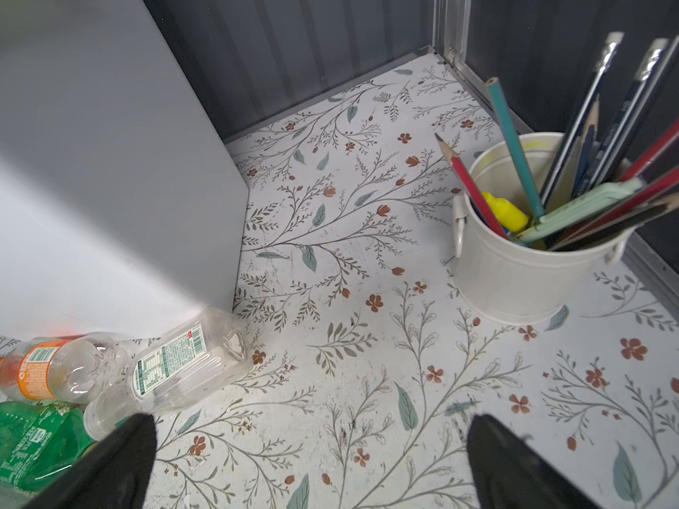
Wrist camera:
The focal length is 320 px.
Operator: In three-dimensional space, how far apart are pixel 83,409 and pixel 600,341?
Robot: approx. 48.3 centimetres
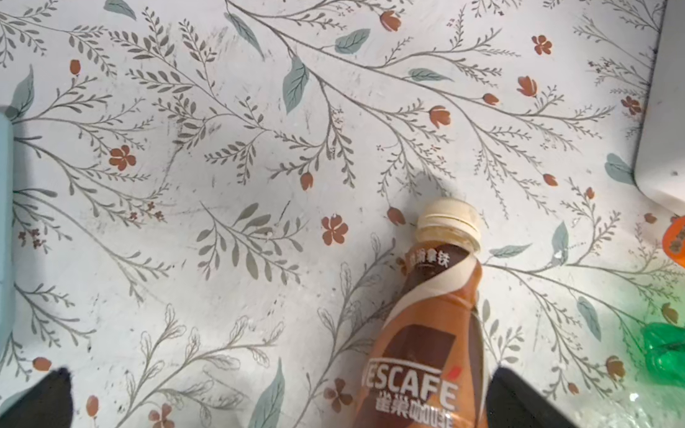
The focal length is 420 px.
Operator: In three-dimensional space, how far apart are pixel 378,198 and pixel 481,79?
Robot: approx. 11.8 centimetres
